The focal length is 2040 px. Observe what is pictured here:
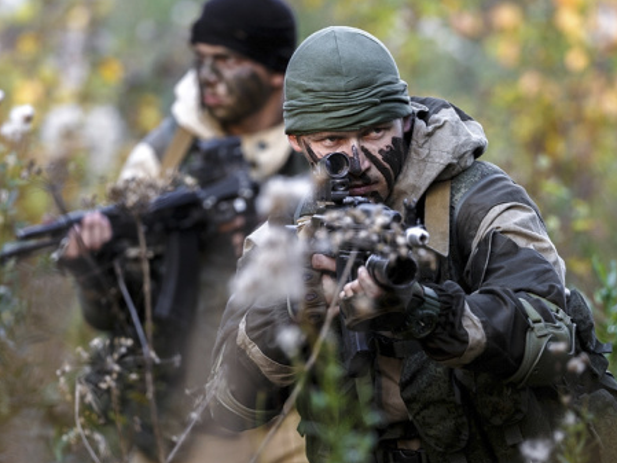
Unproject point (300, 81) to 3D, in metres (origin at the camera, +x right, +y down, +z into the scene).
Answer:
(-0.02, -0.39, 5.25)

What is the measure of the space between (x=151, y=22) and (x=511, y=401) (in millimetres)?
16899

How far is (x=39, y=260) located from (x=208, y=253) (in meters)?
0.84

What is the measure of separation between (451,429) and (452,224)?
21.2 inches

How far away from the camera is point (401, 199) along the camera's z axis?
5.38m

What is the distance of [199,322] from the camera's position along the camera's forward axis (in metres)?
8.76

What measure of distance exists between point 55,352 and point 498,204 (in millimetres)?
3744

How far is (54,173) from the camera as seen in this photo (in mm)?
7012

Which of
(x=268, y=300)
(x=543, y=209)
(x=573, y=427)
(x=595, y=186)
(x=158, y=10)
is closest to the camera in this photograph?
(x=573, y=427)

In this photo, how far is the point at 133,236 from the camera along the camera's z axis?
338 inches

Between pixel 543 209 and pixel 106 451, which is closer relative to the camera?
pixel 106 451

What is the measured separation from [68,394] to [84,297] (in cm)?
243

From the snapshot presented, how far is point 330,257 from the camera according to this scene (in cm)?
473

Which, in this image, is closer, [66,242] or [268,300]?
[268,300]

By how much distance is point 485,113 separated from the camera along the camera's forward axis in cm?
1839

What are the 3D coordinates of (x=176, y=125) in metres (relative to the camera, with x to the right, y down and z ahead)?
(-0.60, -0.48, 9.30)

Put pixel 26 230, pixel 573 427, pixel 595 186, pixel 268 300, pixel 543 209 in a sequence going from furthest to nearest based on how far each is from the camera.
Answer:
1. pixel 595 186
2. pixel 543 209
3. pixel 26 230
4. pixel 268 300
5. pixel 573 427

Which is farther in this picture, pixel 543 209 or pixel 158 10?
pixel 158 10

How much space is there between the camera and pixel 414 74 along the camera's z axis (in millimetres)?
18079

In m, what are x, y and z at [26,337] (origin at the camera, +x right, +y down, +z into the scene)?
(-1.07, 0.40, 7.73)

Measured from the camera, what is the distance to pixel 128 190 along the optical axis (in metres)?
6.49

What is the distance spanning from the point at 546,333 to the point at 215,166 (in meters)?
4.44

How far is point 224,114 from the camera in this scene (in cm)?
906
